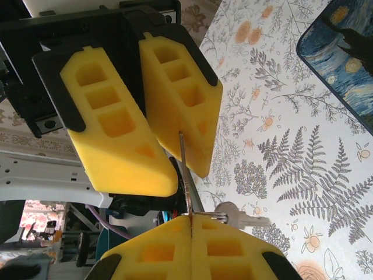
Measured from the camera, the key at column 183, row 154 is 9.5 centimeters away.
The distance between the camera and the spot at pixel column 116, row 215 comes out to 82.6 centimeters.
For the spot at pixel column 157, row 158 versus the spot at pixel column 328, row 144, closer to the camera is the spot at pixel column 157, row 158.
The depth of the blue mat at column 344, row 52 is 16.7 centimeters.
